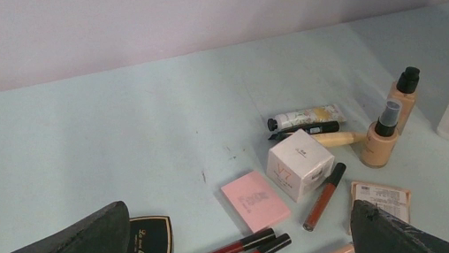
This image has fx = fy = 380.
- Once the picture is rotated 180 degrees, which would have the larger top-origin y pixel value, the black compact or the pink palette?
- the pink palette
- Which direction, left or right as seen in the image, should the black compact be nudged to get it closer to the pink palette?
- right
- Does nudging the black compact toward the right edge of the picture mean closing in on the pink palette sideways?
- yes
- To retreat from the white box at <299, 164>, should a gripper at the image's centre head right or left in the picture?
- left
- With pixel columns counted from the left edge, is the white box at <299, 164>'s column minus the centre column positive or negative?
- positive
